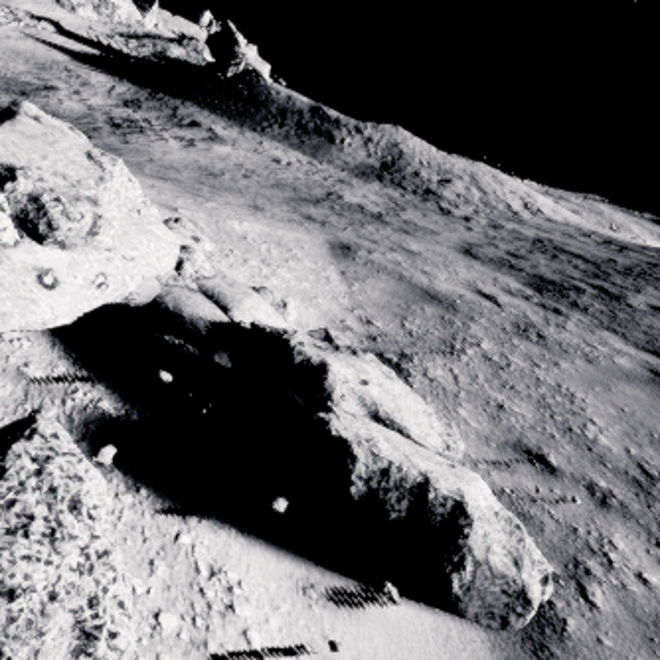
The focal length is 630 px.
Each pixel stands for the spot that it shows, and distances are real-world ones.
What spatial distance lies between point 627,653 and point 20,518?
2623 mm

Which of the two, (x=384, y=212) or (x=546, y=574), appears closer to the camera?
(x=546, y=574)

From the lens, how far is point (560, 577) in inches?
134

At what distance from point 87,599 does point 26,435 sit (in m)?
0.53

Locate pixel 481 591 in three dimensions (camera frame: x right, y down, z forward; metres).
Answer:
(0.63, 1.08, 2.94)

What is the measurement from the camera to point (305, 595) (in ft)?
8.38

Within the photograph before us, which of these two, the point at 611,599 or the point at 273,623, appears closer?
the point at 273,623

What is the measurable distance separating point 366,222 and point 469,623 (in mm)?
10295

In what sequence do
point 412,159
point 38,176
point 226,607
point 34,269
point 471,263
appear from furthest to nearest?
1. point 412,159
2. point 471,263
3. point 38,176
4. point 34,269
5. point 226,607

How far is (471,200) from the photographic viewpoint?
2480 cm

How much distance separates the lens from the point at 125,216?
3447mm

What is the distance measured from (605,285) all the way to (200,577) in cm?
1074

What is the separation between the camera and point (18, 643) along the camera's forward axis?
1534mm

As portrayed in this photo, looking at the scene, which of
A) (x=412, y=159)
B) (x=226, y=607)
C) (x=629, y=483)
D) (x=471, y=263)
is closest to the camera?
(x=226, y=607)

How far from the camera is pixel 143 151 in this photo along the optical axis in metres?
15.1

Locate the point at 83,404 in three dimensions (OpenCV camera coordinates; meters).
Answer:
(-1.10, 0.31, 2.86)

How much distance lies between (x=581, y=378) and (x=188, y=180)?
812 cm

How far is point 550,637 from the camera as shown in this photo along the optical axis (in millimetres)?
3016

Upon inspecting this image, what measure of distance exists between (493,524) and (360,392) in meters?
0.85

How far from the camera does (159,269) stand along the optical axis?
3.61 m

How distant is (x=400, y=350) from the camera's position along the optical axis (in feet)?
18.4

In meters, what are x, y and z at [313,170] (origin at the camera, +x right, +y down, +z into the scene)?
(-0.62, -5.83, 22.09)
